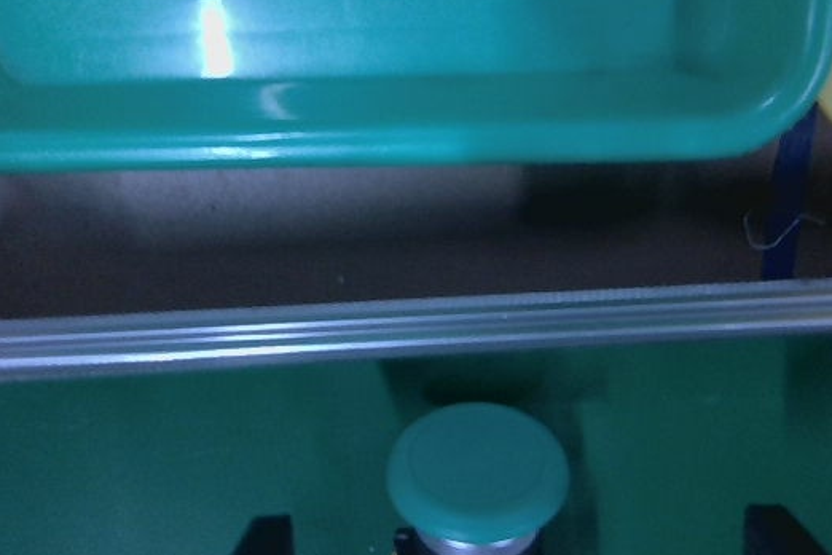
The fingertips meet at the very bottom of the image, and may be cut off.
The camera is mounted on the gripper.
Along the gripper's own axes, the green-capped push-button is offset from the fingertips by 0.8 centimetres left, 0.9 centimetres up and 1.0 centimetres forward.
